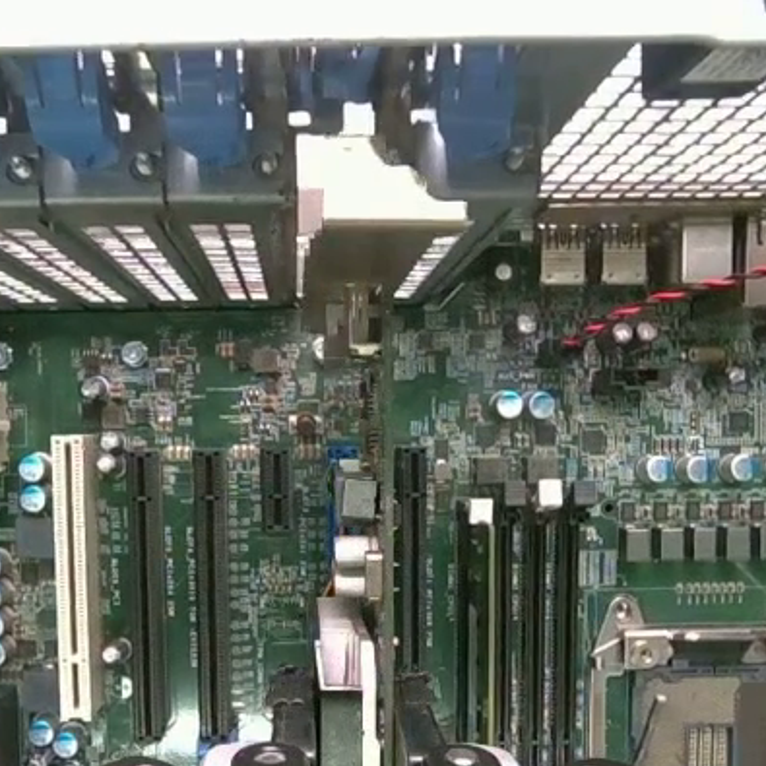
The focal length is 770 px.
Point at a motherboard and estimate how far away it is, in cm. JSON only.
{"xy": [699, 406], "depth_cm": 23.6}
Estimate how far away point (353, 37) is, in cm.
8.5
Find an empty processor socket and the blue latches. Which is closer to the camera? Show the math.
Empty processor socket: pixel (706, 708), depth ≈ 23.8 cm
Blue latches: pixel (78, 95), depth ≈ 11.0 cm
Depths: 11.0 < 23.8
Closer: blue latches
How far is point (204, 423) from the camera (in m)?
0.235
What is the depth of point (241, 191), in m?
0.127
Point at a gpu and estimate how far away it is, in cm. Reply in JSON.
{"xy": [348, 650], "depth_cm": 14.4}
